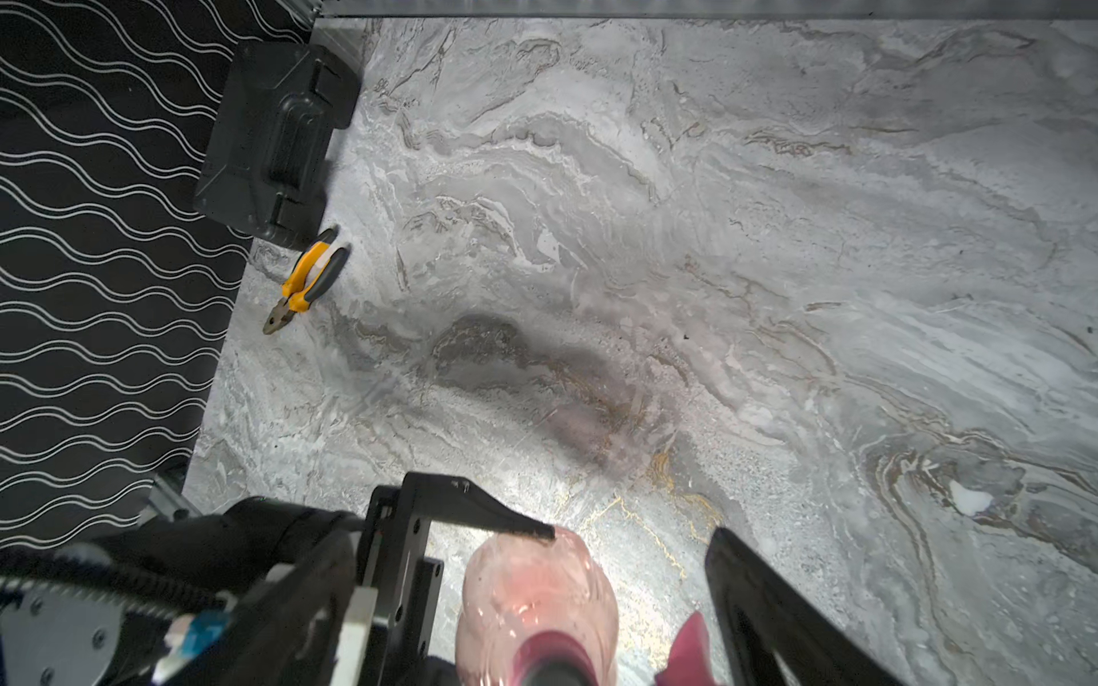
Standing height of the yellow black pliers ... 19 millimetres
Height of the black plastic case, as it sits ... 66 millimetres
